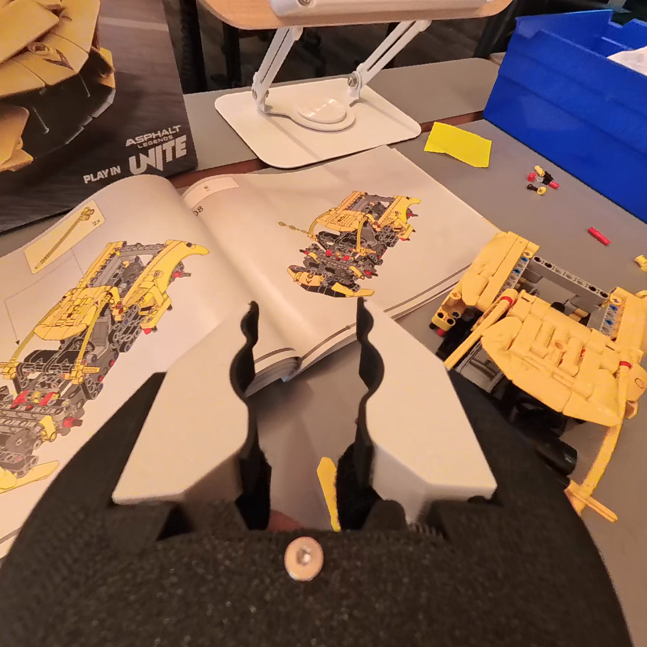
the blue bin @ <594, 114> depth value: 37.1cm.
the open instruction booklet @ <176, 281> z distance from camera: 19.5cm.
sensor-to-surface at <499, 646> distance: 4.1cm.
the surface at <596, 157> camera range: 38.5cm.
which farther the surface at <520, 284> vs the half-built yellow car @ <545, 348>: The surface at <520, 284>.
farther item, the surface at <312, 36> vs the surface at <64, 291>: The surface at <312, 36>.
